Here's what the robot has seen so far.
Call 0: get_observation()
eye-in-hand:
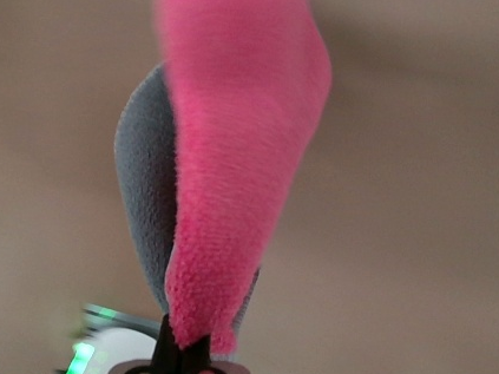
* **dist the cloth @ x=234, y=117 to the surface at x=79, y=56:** 38.5 centimeters.
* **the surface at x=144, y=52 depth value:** 47.6 centimeters.
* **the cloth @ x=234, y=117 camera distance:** 17.2 centimeters.
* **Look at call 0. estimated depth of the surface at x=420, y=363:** 63.7 centimeters.
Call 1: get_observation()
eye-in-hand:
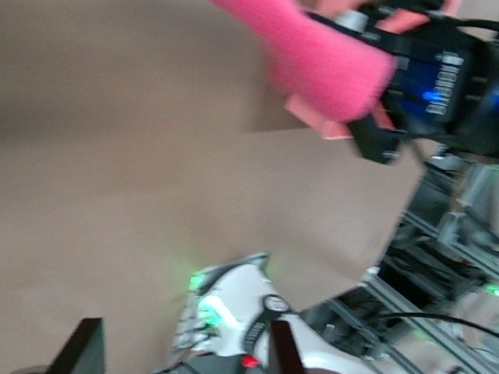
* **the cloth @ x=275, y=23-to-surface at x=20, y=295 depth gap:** 35.3 centimeters.
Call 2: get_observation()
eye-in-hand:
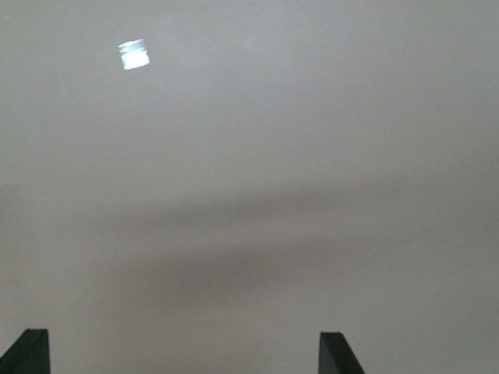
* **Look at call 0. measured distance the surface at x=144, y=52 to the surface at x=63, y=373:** 61.0 centimeters.
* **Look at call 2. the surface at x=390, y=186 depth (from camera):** 58.6 centimeters.
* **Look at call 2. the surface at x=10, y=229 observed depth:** 57.1 centimeters.
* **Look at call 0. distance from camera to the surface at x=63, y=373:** 79.4 centimeters.
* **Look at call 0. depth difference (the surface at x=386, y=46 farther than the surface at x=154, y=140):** 25.7 centimeters.
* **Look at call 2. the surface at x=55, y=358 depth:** 60.3 centimeters.
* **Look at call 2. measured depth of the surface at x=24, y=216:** 56.9 centimeters.
